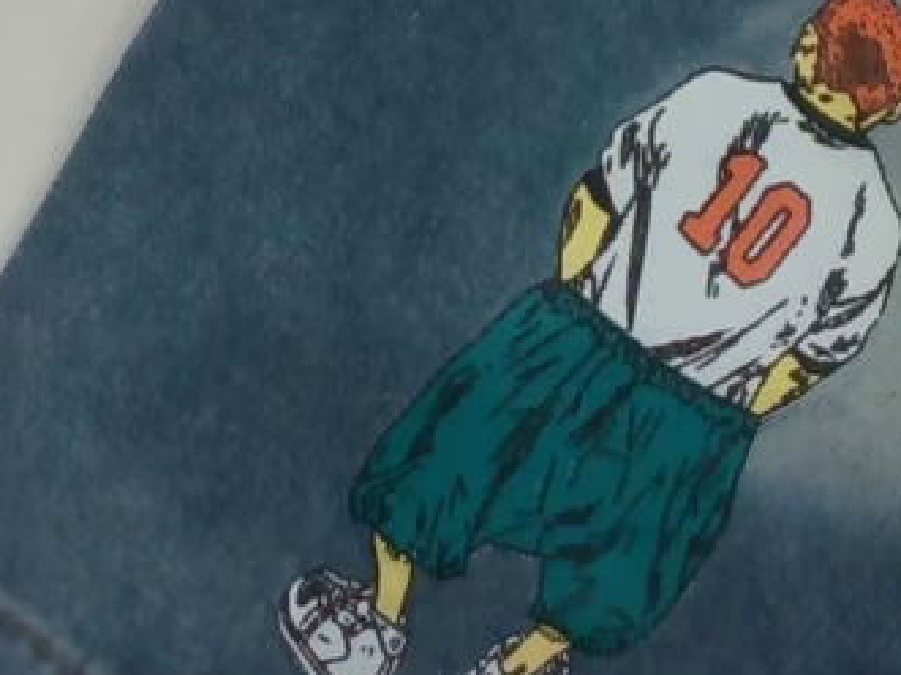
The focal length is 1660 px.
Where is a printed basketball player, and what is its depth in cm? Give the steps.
Position in the image: (583, 436)
Endpoints: (530, 291), (745, 455)
Size in pixels = sqrt((745 - 530)^2 + (455 - 291)^2) = 270 px
Actual size: about 5.1 cm
Distance from the camera = focal length * actual size / size in pixels = 1660 * 5.1 / 270 = 31.4 cm
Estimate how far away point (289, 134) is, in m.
0.312
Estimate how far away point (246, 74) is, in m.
0.313
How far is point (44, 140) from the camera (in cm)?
30.9
